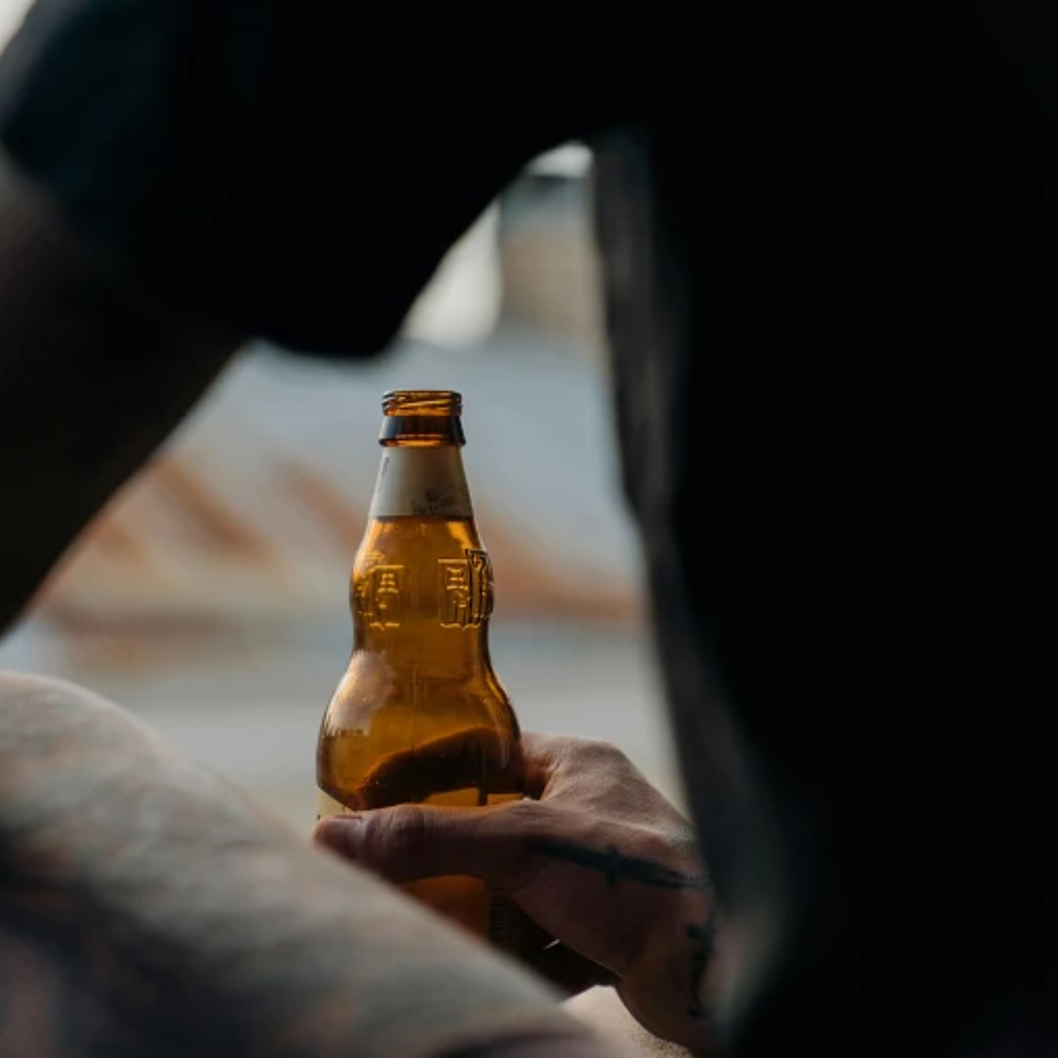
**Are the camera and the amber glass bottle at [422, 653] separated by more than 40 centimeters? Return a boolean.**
true

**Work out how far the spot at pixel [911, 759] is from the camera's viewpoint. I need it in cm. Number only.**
63.5

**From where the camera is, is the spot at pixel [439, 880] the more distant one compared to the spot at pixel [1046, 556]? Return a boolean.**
true

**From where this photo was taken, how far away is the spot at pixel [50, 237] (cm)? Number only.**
67.1

